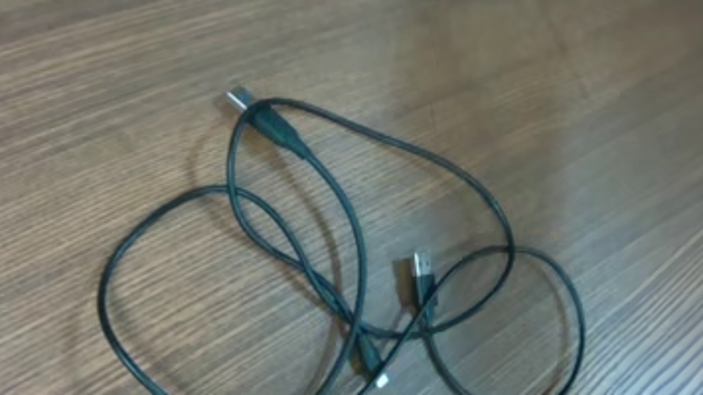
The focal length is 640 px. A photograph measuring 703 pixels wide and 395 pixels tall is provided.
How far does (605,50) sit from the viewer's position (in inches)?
18.88

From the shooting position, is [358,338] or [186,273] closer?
[186,273]

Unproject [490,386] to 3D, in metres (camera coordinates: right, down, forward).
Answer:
(0.076, 0.104, 0.344)

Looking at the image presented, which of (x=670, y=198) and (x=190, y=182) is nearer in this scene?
(x=190, y=182)

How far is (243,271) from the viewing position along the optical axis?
0.30 meters

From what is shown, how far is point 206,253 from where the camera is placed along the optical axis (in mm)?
295

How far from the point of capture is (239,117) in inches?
12.57

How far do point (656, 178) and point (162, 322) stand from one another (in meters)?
0.36

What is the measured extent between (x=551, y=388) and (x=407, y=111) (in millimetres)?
181

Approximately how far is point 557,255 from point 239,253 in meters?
0.20

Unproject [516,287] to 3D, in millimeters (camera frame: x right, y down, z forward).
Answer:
(97, 53, 373)

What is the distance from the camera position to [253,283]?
11.82 inches

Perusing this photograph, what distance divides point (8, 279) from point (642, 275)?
0.38m

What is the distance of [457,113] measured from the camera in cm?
39.2

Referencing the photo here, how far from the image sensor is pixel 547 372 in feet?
1.20

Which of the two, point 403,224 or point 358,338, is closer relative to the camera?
point 358,338

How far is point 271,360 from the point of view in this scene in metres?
0.29

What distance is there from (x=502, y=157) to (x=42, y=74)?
257 millimetres

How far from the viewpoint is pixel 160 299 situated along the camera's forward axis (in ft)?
0.92

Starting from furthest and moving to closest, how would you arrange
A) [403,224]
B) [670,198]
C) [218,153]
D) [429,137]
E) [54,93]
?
[670,198], [429,137], [403,224], [218,153], [54,93]

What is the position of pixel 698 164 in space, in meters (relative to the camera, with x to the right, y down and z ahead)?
(0.271, -0.025, 0.493)

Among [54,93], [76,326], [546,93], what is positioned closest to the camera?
[76,326]

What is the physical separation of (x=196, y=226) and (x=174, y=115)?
0.179 feet
